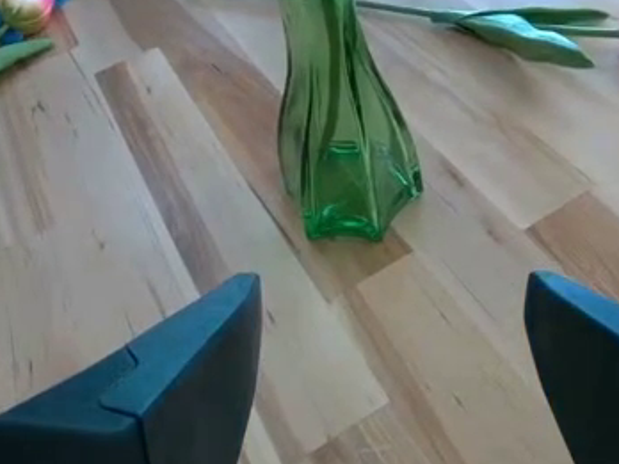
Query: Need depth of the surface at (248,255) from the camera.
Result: Approx. 0.265 metres
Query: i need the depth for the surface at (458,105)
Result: Approx. 0.299 metres
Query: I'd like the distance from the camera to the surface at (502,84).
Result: Approx. 0.304 metres
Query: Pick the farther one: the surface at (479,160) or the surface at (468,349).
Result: The surface at (479,160)
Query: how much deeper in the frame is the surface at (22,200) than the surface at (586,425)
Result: Approx. 0.229 metres
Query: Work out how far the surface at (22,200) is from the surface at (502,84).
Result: Approx. 0.263 metres
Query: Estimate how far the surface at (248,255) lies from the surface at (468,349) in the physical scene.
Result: Approx. 0.105 metres
